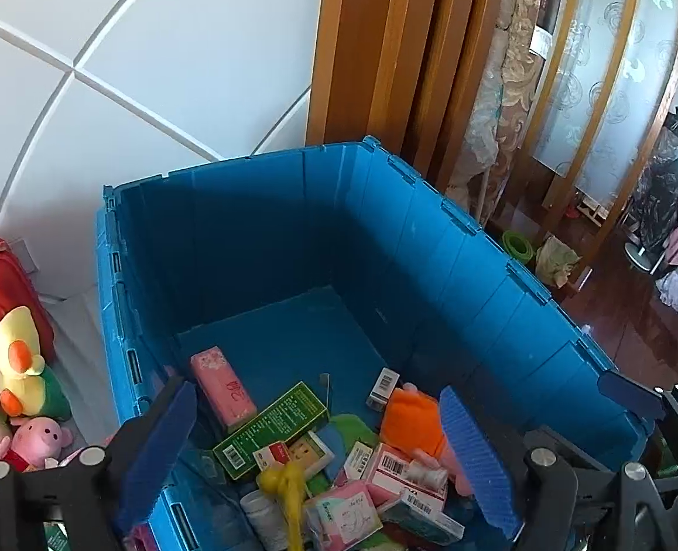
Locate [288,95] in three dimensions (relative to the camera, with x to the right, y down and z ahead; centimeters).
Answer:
(-10.1, -38.0, 68.6)

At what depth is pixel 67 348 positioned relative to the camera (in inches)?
20.12

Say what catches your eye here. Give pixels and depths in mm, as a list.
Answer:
- duck (17, 357): 330 mm
- deep blue crate (433, 242): 478 mm
- pink pig (40, 441): 321 mm

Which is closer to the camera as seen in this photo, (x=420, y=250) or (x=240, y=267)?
(x=420, y=250)

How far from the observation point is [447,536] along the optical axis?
35.4cm

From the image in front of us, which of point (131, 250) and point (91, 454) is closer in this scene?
point (91, 454)

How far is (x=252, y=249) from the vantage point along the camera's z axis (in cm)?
57.1

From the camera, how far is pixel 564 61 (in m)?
0.908

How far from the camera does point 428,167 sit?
91.9cm

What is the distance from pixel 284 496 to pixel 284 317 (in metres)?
0.353

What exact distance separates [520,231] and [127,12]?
1665mm

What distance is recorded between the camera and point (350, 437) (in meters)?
0.503

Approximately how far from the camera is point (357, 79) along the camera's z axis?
2.082 feet

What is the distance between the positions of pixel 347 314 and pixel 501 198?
106.3 cm

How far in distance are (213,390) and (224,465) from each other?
10.1 centimetres

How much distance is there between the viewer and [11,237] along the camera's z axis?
44.5 cm

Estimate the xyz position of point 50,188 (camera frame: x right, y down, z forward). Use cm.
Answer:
(-49.2, -15.6, 46.3)

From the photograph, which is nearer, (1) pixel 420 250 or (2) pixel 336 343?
(1) pixel 420 250
